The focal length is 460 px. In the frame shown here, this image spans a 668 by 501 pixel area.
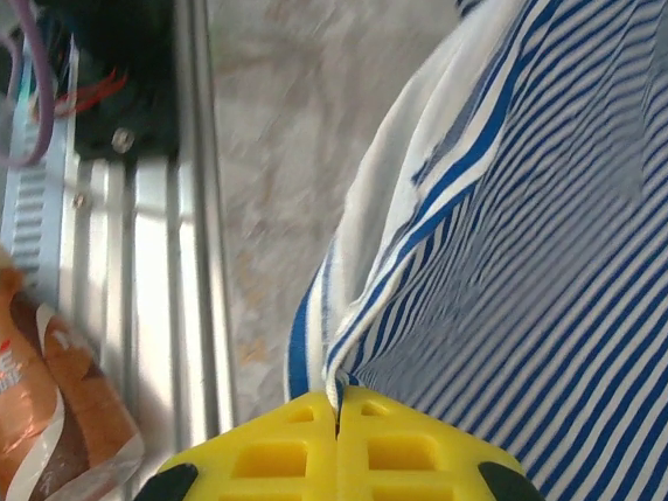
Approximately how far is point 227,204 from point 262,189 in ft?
0.08

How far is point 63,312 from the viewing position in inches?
11.06

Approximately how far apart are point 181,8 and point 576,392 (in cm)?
39.4

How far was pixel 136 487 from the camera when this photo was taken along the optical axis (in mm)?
253

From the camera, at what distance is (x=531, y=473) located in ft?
0.79

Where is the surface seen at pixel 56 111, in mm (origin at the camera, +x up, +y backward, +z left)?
(101, -324, 201)

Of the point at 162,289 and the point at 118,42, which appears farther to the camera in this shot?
the point at 118,42

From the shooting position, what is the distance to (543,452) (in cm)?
24.3

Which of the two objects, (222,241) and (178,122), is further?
(178,122)

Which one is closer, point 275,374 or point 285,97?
point 275,374

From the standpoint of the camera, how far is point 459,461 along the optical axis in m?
0.06

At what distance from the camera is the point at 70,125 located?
32.2cm

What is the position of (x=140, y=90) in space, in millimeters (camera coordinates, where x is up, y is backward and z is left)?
(115, -324, 139)

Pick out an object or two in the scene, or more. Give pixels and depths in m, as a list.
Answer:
- brown bottle (27, 403): 0.208 m

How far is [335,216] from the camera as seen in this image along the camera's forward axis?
30.5 cm

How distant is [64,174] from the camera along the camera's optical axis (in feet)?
1.03

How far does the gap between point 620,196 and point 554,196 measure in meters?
0.05

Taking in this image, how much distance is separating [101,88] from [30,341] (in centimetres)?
19.0
